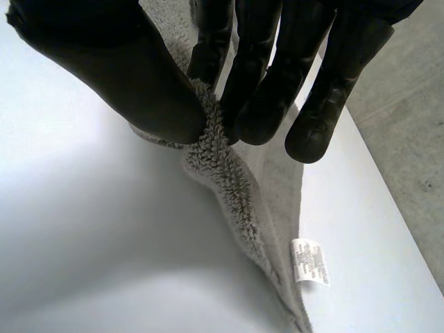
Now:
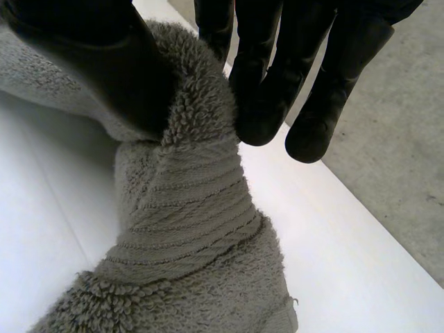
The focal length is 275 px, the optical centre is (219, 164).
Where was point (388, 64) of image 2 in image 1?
out of view
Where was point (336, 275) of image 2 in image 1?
[395, 312]
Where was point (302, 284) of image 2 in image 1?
[367, 305]
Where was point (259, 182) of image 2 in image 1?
[346, 199]
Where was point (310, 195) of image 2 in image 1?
[382, 230]
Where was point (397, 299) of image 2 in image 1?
out of view
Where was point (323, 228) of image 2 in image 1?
[389, 265]
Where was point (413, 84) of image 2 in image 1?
out of view
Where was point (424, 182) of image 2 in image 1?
out of view
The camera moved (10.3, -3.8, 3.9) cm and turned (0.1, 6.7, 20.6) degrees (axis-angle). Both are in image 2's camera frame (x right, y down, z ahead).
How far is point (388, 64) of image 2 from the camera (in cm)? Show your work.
Match in image 1: out of view, so can't triangulate
Depth by eye ≈ 51.9 cm
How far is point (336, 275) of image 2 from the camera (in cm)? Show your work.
Match in image 1: (395, 312)
Lens distortion: small
Without the rotation = (395, 312) rotated by (-0.1, -6.7, -20.6) degrees = (390, 241)
Parallax in x = 390 - 336 = 54 px
Pixels from centre = 390 - 219 = 171 px
Depth = (focal length * move right - pixels from centre * move ahead) / parallax = (275 * 10.3 - 171 * 3.9) / 54 = (2832.5 - 666.9) / 54 = 2165.6 / 54 = 40.1 cm
